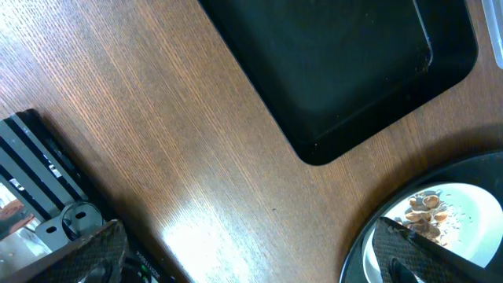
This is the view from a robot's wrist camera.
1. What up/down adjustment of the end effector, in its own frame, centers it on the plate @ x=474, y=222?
down 171 mm
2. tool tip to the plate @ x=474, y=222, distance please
about 388 mm
